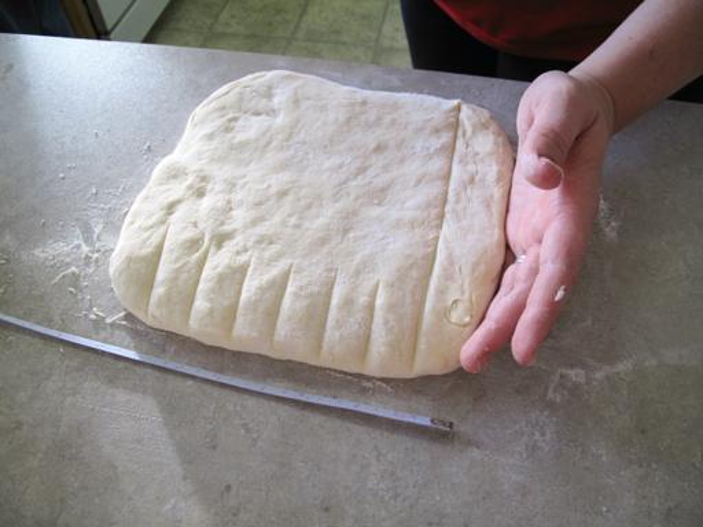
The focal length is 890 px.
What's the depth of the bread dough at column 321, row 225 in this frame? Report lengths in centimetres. 52.2 cm
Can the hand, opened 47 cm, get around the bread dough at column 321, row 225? Yes
